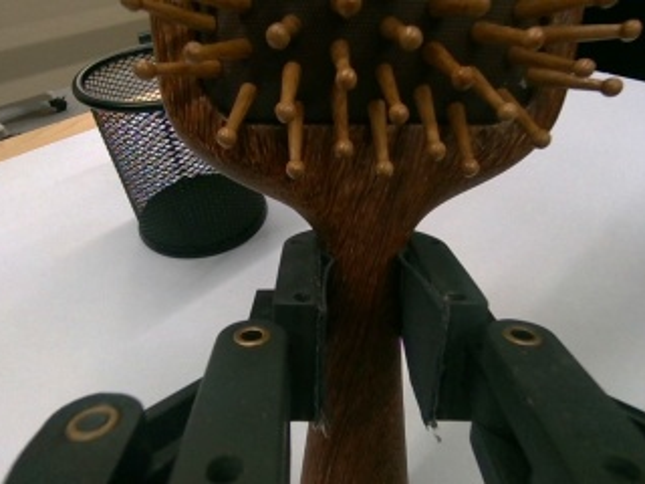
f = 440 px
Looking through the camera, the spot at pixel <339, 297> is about 8.8 cm away.
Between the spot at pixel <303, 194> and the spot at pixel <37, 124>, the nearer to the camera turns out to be the spot at pixel <303, 194>.
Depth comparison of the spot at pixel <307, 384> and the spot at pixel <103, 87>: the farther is the spot at pixel <103, 87>.
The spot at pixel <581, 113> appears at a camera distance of 37.9 cm.
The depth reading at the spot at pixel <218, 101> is 7.9 cm.
